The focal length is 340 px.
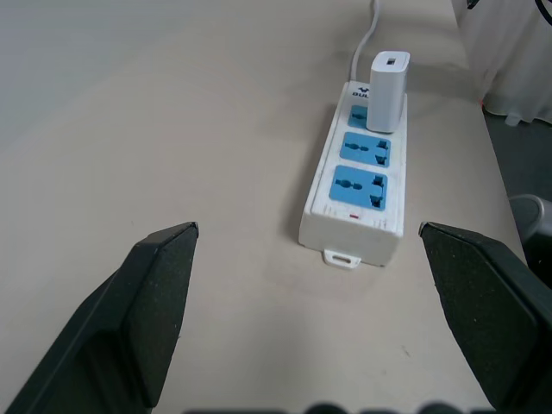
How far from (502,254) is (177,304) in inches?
2.98

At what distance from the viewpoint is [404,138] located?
23.4cm

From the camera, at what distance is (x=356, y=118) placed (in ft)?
0.811

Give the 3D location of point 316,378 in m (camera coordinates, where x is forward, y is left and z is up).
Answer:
(0.157, -0.018, -0.079)

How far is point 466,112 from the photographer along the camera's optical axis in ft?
1.069

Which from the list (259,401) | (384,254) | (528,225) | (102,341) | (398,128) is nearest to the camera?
(102,341)

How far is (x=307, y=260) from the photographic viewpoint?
0.202 meters

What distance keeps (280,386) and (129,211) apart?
141 mm

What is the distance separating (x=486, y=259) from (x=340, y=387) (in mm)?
111

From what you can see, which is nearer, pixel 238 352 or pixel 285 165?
pixel 238 352

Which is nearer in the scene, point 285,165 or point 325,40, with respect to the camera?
point 285,165

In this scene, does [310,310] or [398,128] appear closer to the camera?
[310,310]

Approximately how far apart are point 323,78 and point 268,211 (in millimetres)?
200

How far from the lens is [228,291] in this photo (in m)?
0.185

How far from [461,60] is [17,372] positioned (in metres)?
0.494

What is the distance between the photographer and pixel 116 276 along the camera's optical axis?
6.7cm

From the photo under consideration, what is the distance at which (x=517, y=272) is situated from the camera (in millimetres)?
67

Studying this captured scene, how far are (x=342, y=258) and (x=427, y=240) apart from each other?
106 millimetres

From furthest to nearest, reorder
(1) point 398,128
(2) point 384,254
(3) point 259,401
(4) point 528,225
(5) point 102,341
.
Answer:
(4) point 528,225 → (1) point 398,128 → (2) point 384,254 → (3) point 259,401 → (5) point 102,341

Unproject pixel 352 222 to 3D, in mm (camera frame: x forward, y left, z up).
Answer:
(180, -40, -7)

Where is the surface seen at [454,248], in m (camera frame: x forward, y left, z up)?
(0.083, -0.044, -0.010)

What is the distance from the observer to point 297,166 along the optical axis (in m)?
0.258

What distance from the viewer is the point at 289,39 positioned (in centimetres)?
42.2
